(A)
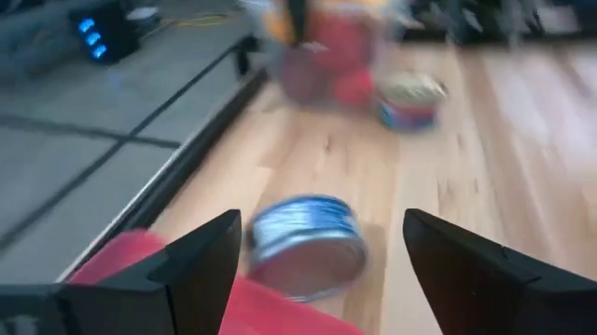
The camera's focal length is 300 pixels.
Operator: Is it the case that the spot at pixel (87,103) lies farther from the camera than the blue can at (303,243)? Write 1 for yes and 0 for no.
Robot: 1
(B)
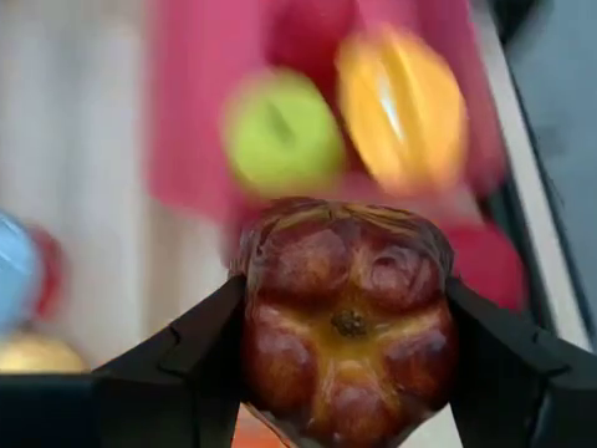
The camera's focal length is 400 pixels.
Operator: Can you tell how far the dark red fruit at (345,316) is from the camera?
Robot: ~0.078 meters.
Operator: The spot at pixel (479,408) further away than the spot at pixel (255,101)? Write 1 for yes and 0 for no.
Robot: 0
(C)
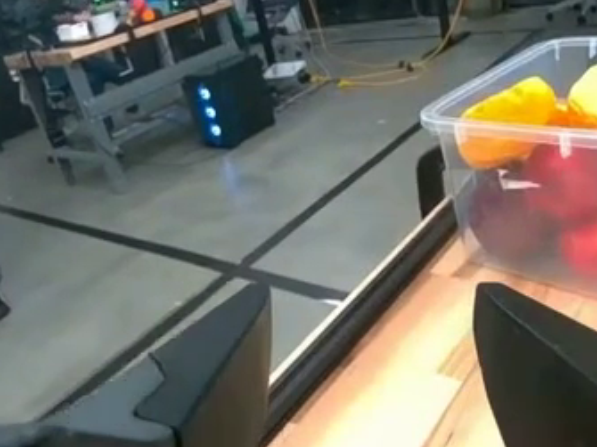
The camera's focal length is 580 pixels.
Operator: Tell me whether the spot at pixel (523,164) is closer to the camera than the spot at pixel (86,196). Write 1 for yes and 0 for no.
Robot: 1
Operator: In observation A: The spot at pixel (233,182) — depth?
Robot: ~0.339 meters.
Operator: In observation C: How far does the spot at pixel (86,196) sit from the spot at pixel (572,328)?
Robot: ~3.688 meters.
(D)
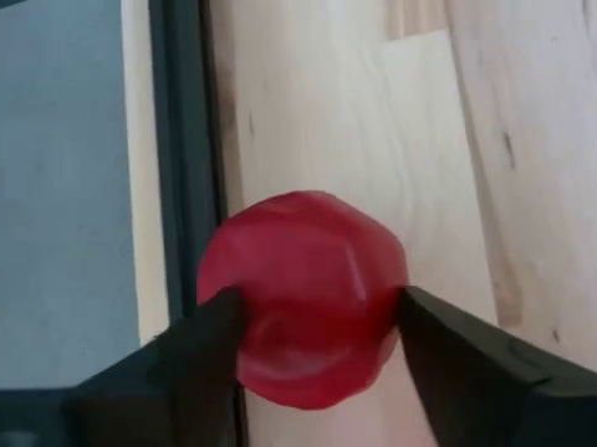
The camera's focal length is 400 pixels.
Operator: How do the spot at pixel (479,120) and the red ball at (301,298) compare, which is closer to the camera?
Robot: The red ball at (301,298).
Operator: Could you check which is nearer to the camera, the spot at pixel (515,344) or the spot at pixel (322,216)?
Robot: The spot at pixel (515,344).
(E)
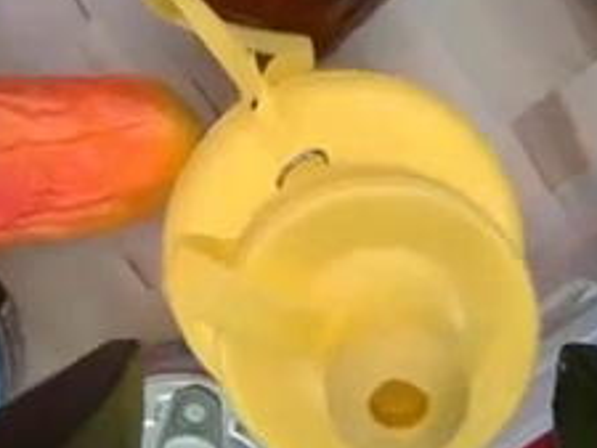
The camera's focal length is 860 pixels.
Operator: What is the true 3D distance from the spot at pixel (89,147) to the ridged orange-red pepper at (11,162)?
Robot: ~0.023 meters.
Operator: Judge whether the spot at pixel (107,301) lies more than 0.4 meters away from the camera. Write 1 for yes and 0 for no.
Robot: 0
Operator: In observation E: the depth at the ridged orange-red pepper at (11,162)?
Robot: ~0.245 meters.
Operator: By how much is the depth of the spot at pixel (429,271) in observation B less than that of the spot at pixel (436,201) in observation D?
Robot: 0.058 meters.
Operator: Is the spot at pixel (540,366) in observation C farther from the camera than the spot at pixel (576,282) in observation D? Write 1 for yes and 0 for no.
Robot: 0
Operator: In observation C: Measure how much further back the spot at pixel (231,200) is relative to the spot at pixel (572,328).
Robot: ~2.889 meters.
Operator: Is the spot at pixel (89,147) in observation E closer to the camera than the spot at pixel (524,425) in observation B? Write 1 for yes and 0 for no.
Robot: 0
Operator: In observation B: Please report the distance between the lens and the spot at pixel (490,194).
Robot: ~0.257 meters.
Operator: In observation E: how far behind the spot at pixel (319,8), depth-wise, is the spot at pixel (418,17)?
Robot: ~0.061 meters.
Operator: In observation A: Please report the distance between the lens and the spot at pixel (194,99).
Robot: ~2.298 meters.
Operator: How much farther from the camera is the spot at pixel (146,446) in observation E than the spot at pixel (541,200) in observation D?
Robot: 0.135 meters.
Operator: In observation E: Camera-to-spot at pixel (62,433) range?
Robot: ~0.076 meters.
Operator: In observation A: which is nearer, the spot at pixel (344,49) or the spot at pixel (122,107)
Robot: The spot at pixel (344,49).
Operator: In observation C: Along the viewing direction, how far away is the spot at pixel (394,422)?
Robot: ~0.390 meters.
